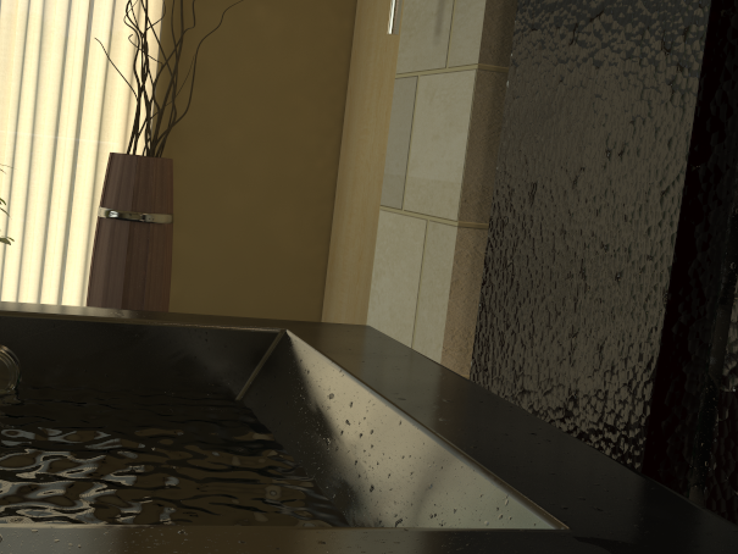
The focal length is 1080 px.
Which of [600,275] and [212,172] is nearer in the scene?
[600,275]

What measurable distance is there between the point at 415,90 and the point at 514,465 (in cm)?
151

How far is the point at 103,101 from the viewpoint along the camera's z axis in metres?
3.66

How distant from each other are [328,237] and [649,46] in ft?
8.15

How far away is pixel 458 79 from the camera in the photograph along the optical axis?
221 centimetres

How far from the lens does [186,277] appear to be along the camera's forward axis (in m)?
3.87

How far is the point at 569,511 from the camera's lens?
0.92m

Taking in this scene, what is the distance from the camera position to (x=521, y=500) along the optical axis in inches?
37.0

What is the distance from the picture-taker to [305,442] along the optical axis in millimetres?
1383

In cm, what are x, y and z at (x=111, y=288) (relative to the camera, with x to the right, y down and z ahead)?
(-72, 3, 301)

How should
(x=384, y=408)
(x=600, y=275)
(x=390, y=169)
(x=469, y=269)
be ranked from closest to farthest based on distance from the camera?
(x=384, y=408), (x=600, y=275), (x=469, y=269), (x=390, y=169)

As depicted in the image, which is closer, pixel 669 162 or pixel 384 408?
pixel 384 408

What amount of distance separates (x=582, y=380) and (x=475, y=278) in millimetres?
513

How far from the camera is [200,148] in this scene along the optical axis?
12.5ft

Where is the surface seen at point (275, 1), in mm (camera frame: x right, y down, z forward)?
(-335, -979, 3840)

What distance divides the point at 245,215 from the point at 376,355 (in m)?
2.42

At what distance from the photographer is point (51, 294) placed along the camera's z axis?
369 centimetres

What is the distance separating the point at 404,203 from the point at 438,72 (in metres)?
0.31

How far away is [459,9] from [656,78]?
0.74m

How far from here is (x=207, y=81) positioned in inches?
150

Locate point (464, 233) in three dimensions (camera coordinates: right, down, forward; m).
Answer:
(0.19, -0.09, 2.16)

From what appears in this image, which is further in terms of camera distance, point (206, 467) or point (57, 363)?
point (57, 363)

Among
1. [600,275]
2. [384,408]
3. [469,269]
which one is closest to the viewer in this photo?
[384,408]
